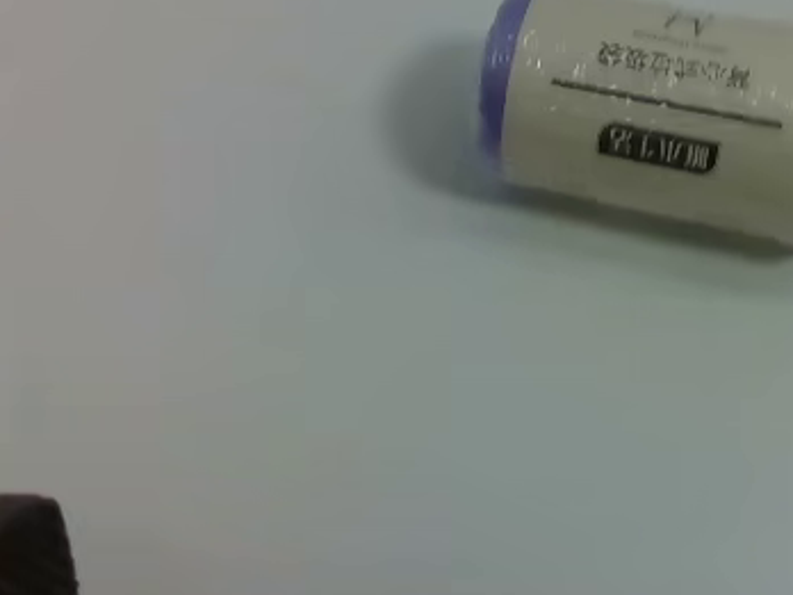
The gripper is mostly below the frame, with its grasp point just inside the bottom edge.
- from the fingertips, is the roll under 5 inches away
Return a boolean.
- false
